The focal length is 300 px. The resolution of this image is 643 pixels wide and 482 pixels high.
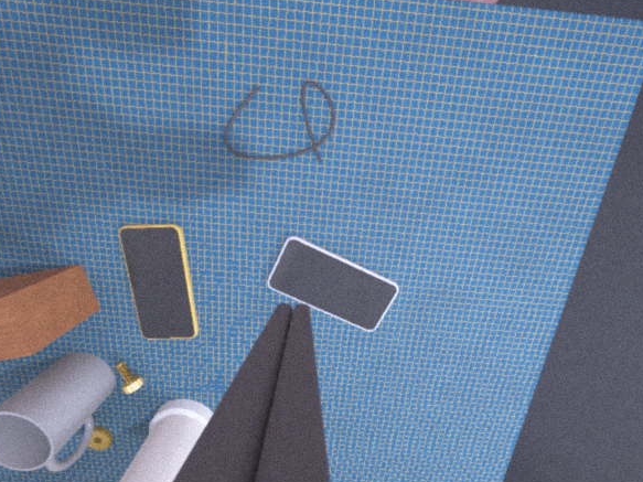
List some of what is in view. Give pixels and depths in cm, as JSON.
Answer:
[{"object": "block", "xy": [27, 312], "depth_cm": 29.4}, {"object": "mug", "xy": [49, 409], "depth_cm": 32.0}, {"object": "phone", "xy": [332, 284], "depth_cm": 36.6}, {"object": "gear", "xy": [103, 440], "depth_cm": 42.8}, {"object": "bolt", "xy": [130, 378], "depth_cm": 39.3}]

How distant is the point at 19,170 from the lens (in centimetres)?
34.0

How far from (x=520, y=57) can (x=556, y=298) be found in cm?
28.2

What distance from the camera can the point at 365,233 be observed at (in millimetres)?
358

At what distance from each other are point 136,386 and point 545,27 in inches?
24.28

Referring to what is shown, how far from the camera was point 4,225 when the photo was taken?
13.99 inches

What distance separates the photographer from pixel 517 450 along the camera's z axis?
51.56 inches

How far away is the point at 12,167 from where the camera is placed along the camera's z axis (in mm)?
339

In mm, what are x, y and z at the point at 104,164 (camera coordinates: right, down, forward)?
(-239, -84, 338)

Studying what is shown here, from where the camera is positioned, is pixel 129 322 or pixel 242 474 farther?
pixel 129 322

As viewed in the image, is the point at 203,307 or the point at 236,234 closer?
the point at 236,234

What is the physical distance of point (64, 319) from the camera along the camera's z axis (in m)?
0.331

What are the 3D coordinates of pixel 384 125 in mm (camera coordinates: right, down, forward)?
(68, -123, 328)

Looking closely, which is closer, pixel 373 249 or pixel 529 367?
pixel 373 249

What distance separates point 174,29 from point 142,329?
0.339 meters

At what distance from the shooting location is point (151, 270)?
361mm

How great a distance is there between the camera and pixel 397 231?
0.358 m

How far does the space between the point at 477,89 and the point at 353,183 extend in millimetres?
157
